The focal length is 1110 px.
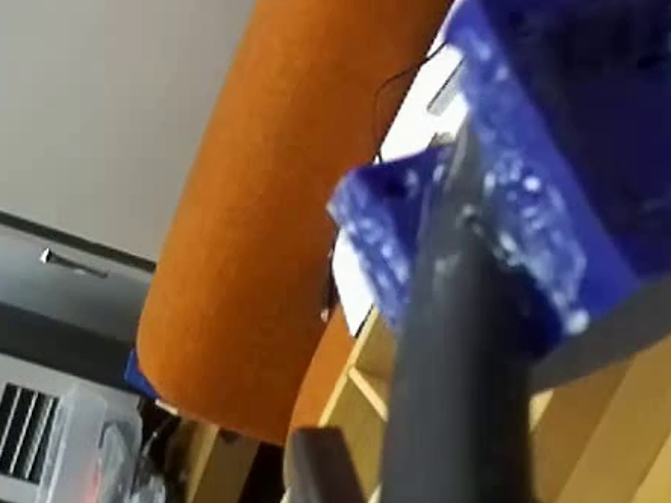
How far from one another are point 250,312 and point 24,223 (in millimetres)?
278

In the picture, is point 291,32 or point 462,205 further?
point 291,32

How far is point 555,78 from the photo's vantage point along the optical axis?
0.476ft

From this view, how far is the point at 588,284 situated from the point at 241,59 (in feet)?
3.421

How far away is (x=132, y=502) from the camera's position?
184.6 centimetres

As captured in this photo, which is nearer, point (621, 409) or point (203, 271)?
point (621, 409)

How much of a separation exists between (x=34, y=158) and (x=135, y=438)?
0.824 metres

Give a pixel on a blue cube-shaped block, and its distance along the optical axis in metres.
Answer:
[656, 121], 0.146 metres

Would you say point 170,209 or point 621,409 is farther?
point 170,209

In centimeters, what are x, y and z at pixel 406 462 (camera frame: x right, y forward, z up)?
(0.9, 13.5, -2.6)

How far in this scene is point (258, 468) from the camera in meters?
1.909

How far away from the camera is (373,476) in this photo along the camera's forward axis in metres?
0.426

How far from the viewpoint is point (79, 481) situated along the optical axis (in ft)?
5.962

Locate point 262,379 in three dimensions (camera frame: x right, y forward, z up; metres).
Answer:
(-0.077, 1.171, -0.136)

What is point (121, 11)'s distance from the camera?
1189 millimetres

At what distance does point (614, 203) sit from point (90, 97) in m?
1.111

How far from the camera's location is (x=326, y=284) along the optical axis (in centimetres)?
114.7

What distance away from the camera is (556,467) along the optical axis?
0.289 metres
